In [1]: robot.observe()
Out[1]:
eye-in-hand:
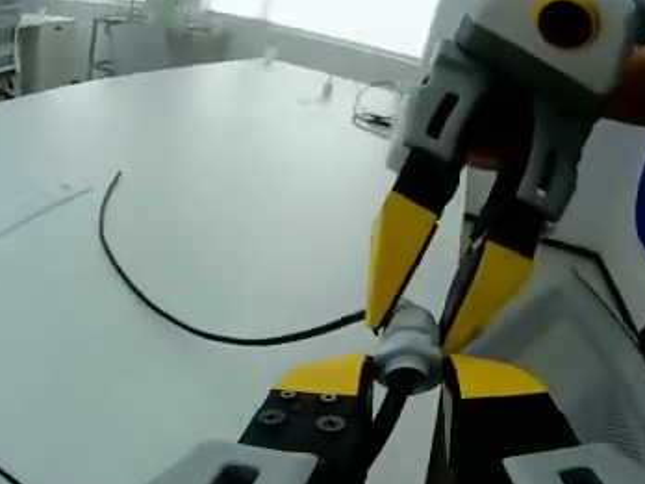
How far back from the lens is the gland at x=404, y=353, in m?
The gland at x=404, y=353 sits about 0.118 m away.
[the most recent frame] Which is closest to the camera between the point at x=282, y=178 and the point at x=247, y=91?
The point at x=282, y=178 is the nearer one.
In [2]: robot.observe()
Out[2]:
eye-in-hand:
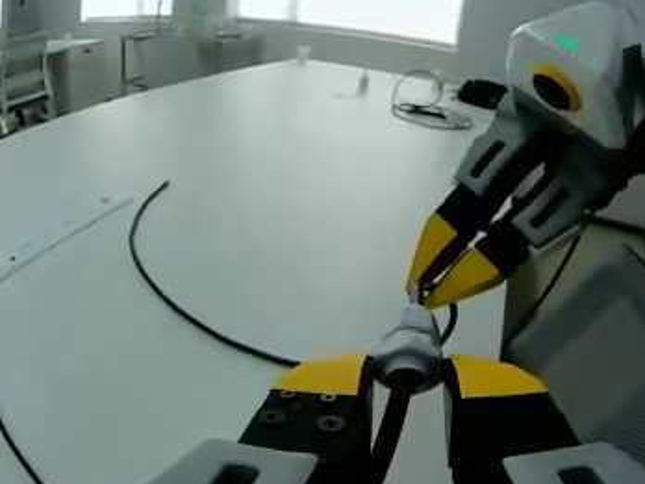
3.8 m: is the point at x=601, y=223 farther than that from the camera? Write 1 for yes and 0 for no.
0
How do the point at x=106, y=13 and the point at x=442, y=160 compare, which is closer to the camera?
The nearer one is the point at x=442, y=160.
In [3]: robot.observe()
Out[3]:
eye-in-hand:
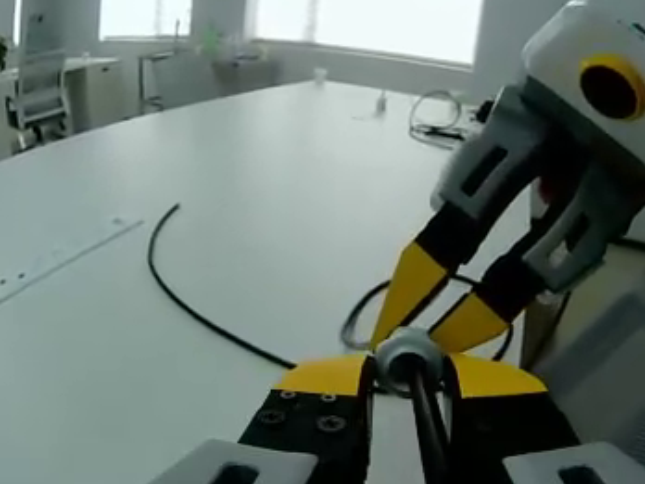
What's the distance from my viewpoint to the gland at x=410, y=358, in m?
About 0.122 m from the camera.
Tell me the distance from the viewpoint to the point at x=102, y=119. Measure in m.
The depth is 3.207 m.
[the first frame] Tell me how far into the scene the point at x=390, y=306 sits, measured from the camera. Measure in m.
It's 0.139 m away.
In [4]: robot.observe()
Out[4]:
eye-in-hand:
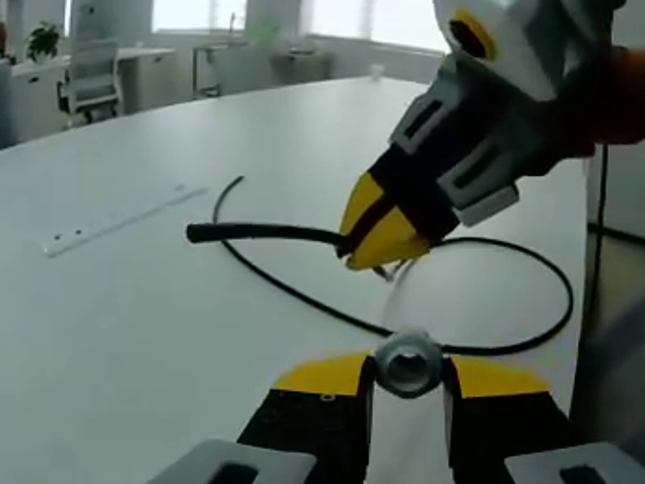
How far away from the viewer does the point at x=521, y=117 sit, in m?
The depth is 0.164 m.
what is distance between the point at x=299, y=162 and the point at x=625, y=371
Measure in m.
About 0.656 m, straight-line.
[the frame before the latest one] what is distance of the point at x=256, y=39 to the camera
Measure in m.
2.780 m or so.
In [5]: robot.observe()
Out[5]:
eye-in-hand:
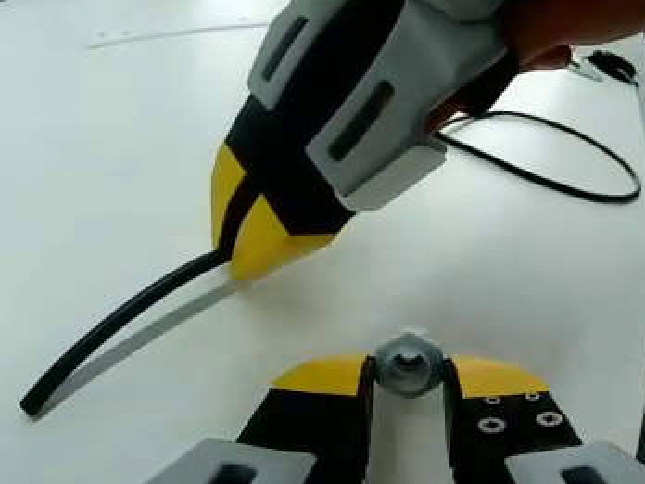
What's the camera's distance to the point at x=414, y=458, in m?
Looks like 0.121 m.
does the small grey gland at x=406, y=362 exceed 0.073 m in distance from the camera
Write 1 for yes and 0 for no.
1
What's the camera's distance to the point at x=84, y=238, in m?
0.173 m.
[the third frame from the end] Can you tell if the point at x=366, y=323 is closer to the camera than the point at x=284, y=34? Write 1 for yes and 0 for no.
1
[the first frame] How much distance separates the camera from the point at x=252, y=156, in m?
Close to 0.796 m.
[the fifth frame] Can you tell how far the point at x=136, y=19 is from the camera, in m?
The depth is 0.488 m.
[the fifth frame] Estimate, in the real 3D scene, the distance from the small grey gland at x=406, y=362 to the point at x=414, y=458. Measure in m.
Estimated: 0.037 m.
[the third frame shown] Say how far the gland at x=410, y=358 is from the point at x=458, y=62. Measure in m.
About 2.417 m.
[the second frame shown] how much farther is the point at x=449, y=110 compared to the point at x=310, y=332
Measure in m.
About 0.869 m further away.
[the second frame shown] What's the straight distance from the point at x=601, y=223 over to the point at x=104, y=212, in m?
About 2.701 m apart.
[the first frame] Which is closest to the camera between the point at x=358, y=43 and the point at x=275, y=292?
The nearer one is the point at x=275, y=292.
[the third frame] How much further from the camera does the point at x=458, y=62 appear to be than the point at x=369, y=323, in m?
1.671 m.
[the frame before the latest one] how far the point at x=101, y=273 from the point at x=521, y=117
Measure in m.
Estimated: 0.457 m.
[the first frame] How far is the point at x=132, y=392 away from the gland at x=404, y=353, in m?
Roughly 0.293 m in a straight line.
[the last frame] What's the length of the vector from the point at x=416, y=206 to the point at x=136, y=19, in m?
It's about 0.536 m.
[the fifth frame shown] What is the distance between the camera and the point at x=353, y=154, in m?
Somewhere near 0.112 m.
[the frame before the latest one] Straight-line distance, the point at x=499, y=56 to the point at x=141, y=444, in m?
Somewhere around 0.335 m.
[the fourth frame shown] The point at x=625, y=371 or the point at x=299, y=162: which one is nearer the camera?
It looks like the point at x=625, y=371 is nearer.
